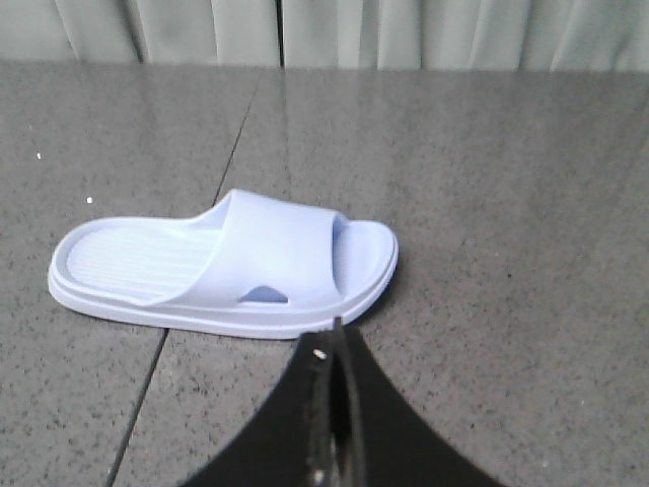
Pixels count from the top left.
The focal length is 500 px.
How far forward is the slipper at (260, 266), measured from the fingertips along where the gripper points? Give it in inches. 7.4 in.
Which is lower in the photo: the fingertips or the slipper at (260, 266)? The fingertips.
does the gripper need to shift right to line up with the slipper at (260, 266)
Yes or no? No.
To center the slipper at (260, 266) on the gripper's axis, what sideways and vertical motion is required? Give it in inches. Left 1.7 in, then down 2.3 in.
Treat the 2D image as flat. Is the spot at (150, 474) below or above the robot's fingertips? Below.
